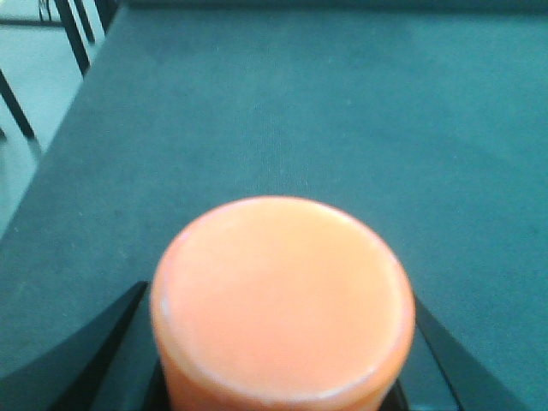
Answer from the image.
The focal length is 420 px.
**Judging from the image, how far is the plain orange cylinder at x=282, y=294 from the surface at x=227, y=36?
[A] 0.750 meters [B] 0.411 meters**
[A] 0.750 meters

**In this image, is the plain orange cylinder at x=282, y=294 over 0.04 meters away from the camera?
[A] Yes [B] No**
[A] Yes

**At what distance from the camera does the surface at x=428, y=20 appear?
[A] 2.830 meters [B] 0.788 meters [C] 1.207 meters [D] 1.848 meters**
[B] 0.788 meters

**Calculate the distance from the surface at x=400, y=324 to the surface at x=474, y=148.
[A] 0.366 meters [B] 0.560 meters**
[B] 0.560 meters

